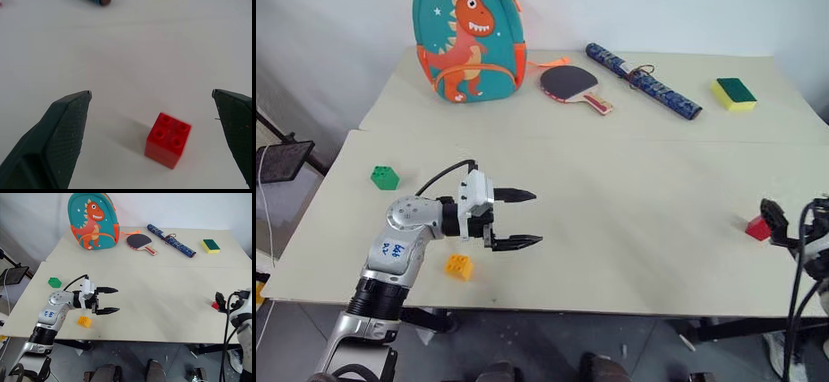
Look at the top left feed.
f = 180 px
[request] Before I do anything, I need to know how wide the red plastic studded block near (168, 139) is.
[reply] 31 mm
[request] What is the distance between the camera and the red plastic studded block near (168, 139)?
[reply] 150 mm
[request] How long does the red plastic studded block near (168, 139) measure from end to end?
[reply] 44 mm
